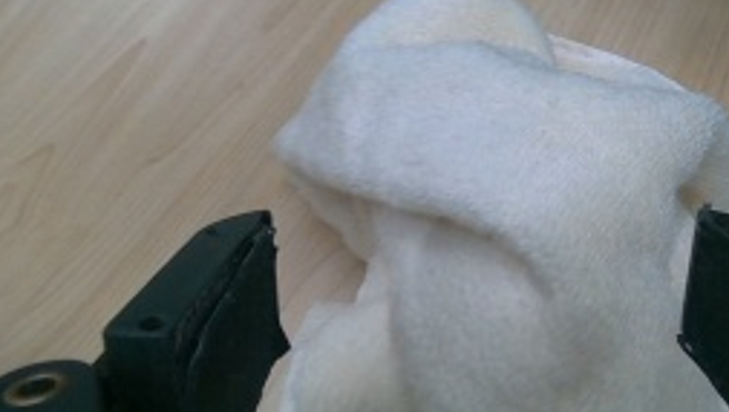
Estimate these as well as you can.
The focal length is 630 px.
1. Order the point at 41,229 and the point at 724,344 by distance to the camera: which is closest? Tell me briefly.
The point at 724,344, by the look of it.
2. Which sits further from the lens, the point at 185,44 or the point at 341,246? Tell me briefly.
Looks like the point at 185,44.
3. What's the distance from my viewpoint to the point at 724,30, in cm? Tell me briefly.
Estimated at 29.9 cm.
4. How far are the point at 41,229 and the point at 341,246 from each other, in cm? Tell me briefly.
14.0 cm or so.
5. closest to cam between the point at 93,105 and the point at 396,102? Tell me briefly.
The point at 396,102, I think.
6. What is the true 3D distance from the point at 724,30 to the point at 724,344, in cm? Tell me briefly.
Looks like 27.1 cm.
